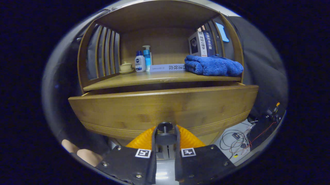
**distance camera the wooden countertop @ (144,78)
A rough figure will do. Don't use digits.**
Twenty-one centimetres.

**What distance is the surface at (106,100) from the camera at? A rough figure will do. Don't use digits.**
Thirteen centimetres.

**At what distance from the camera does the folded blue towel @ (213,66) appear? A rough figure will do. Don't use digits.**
Eighteen centimetres.

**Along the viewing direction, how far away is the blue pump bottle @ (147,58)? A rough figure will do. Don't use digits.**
Forty-two centimetres.

